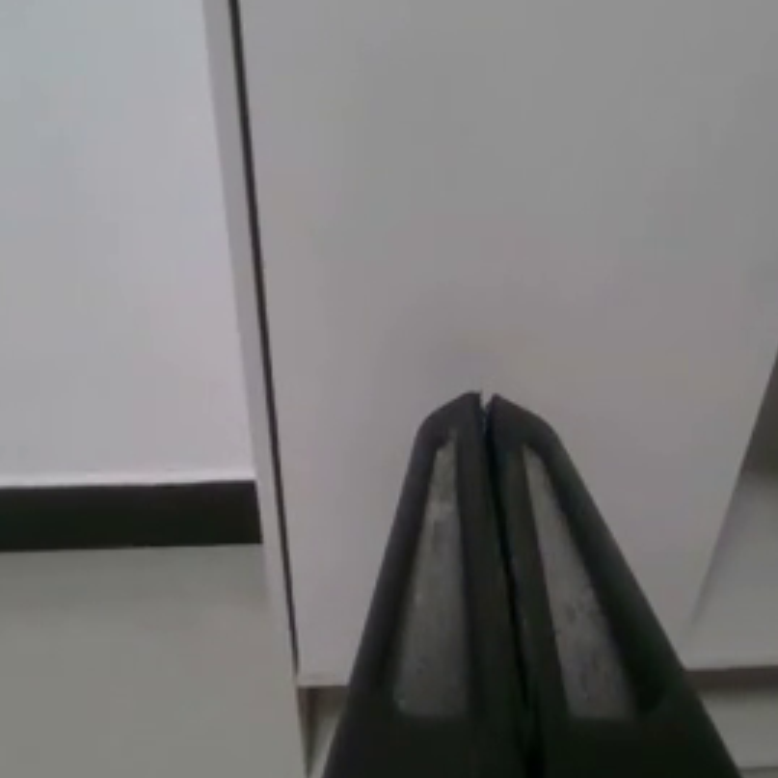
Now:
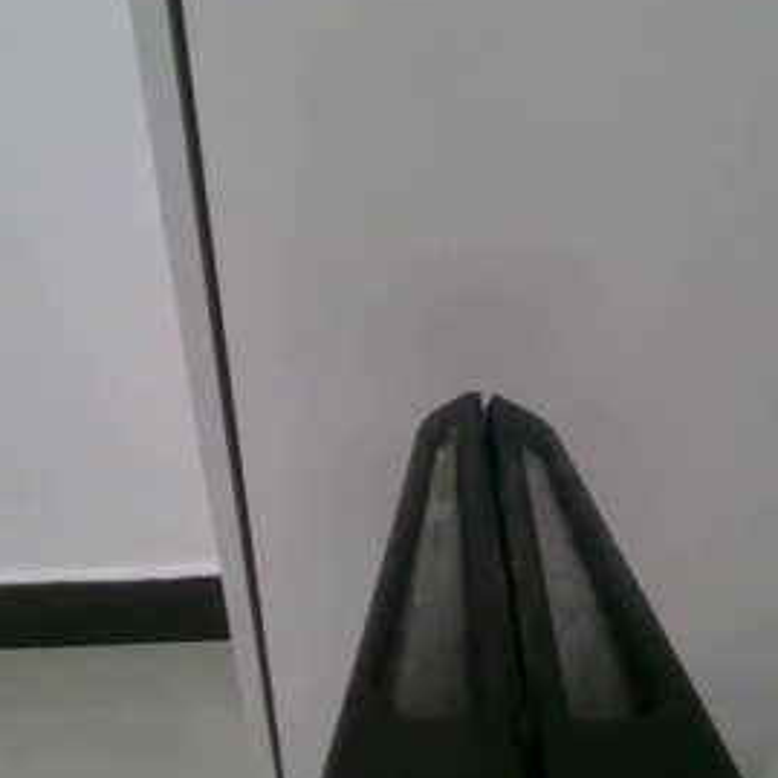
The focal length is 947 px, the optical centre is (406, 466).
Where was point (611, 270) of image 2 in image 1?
[555, 127]
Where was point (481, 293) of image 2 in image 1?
[458, 144]
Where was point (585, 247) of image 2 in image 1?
[535, 108]
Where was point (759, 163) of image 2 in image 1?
[660, 43]
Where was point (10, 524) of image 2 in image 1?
[50, 430]
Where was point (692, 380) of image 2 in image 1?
[620, 222]
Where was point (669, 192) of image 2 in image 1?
[595, 64]
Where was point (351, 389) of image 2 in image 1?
[361, 221]
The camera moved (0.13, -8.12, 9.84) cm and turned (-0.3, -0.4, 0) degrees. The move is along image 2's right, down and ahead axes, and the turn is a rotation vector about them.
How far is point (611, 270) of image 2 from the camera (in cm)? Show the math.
Match in image 1: (555, 127)
Lens distortion: small
Without the rotation = (555, 127) rotated by (0.3, 0.4, 0) degrees = (562, 121)
Parallax in y = 121 - 270 = -149 px
Pixels from centre = 121 - 466 = -345 px
Depth = (focal length * move down - pixels from centre * move ahead) / parallax = (947 * (-8.12) - (-345) * 9.84) / (-149) = (-7689.64 - (-3394.8)) / (-149) = -4294.84 / (-149) = 28.8 cm
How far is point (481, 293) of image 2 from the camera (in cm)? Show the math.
Match in image 1: (458, 144)
Lens distortion: small
Without the rotation = (458, 144) rotated by (0.3, 0.4, 0) degrees = (465, 138)
Parallax in y = 138 - 293 = -155 px
Pixels from centre = 138 - 466 = -328 px
Depth = (focal length * move down - pixels from centre * move ahead) / parallax = (947 * (-8.12) - (-328) * 9.84) / (-155) = (-7689.64 - (-3227.52)) / (-155) = -4462.12 / (-155) = 28.8 cm
